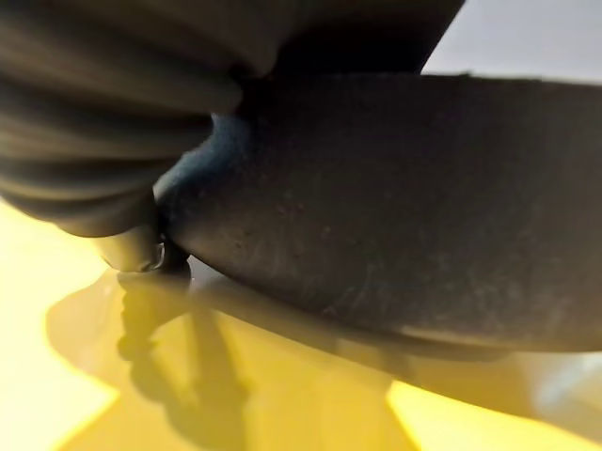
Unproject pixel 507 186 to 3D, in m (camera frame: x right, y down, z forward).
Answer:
(0.046, -0.011, 0.062)

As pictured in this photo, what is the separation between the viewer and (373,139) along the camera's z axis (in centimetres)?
6.8

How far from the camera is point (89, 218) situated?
0.247ft

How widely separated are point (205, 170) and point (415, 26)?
0.213 ft

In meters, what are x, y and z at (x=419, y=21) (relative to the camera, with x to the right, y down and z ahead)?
(0.032, -0.053, 0.072)

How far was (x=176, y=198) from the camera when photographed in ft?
0.308

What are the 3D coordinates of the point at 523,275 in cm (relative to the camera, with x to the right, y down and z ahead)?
(5.2, 0.8, 6.5)

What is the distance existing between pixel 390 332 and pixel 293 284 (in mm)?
28

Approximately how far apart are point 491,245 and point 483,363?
0.299 feet

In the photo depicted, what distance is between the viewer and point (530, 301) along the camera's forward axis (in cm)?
6.6

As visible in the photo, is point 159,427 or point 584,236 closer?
point 584,236

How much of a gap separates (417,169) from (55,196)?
0.259ft

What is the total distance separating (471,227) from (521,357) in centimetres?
9.6

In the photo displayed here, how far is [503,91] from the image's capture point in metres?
0.059

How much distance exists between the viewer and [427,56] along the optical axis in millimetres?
85

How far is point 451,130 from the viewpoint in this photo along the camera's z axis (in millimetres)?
63

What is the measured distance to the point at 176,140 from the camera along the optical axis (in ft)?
0.204

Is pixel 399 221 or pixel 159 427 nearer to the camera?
pixel 399 221

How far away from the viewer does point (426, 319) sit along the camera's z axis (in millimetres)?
73

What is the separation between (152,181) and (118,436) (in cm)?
8.6

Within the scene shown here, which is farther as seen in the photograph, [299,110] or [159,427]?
[159,427]
